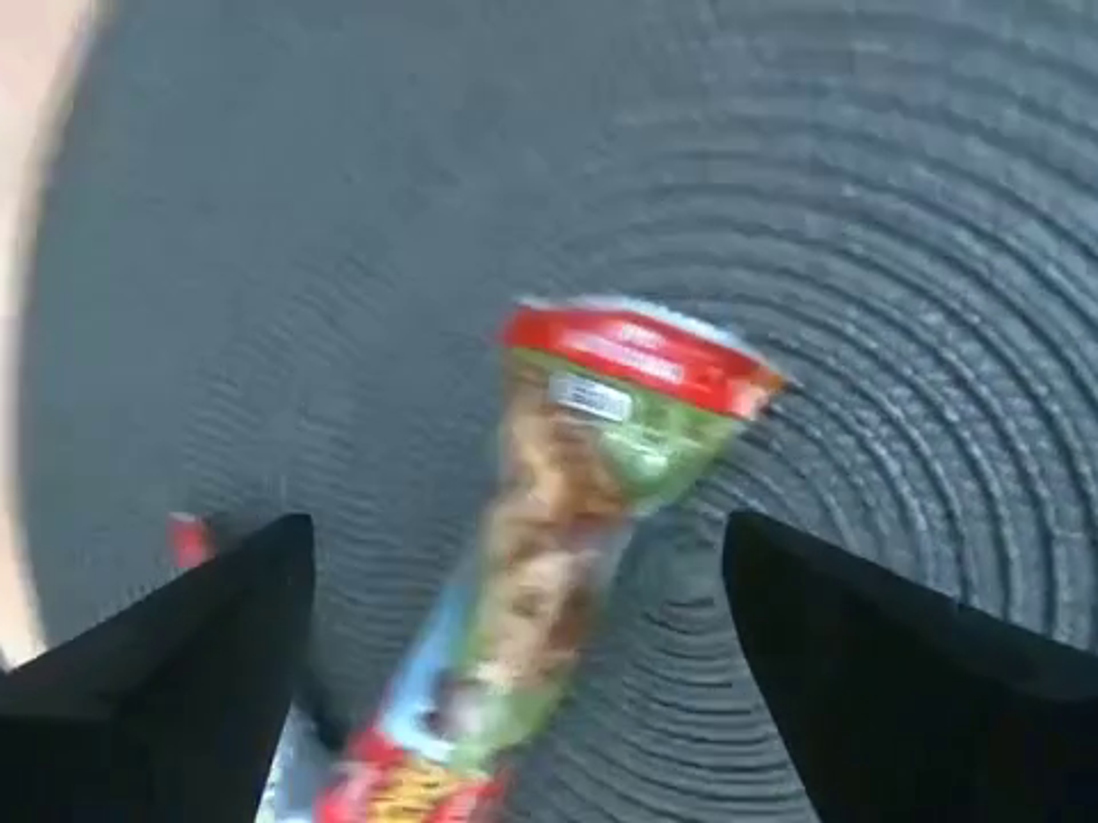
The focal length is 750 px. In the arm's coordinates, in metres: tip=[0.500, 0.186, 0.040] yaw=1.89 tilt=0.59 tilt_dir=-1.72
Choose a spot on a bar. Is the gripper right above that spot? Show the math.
Bar: at (589, 458)
Spot straight below the gripper: (534, 533)
Error right in the image ~ 0.008 m
Error up in the image ~ 0.012 m
Image right, in the arm's axes = (cos(yaw), sin(yaw)) = (cos(1.89), sin(1.89)) = (-0.314, 0.949)
Image up, in the arm's axes = (-sin(yaw), cos(yaw)) = (-0.949, -0.314)
Move = error right * image right + error up * image up = 0.008 * (-0.314, 0.949) + 0.012 * (-0.949, -0.314) = (-0.014, 0.004) m
New position = tip + move = (0.500, 0.186) + (-0.014, 0.004) = (0.486, 0.190) m
Length of the move = sqrt((-0.014)**2 + 0.004**2) = 0.015 m
Lined up (within 0.02 m)? 0.015 < 0.02, so yes
